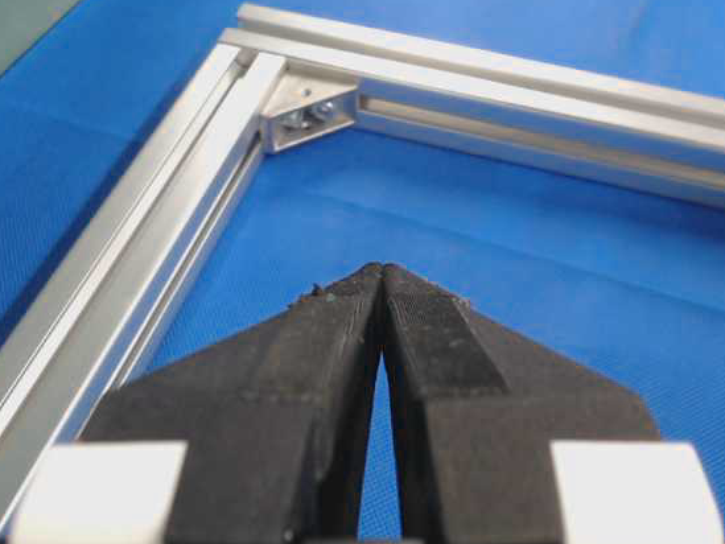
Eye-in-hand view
Prompt: Depth estimate for the spot at pixel <630, 247>, please.
(A) 0.633 m
(B) 0.931 m
(C) 0.431 m
(D) 0.293 m
Response: D

Prompt: I want to know how far the spot at pixel <528, 312> is from the camera.
(A) 0.274 m
(B) 0.136 m
Response: A

Prompt: the depth at the spot at pixel <65, 58>?
(A) 0.165 m
(B) 0.354 m
Response: B

Prompt: How far back from the lens is the spot at pixel <324, 130>?
(A) 0.202 m
(B) 0.318 m
Response: B

Prompt: is the spot at pixel <239, 60> nearer to camera compared to the spot at pixel <252, 505>
(A) Yes
(B) No
Response: B

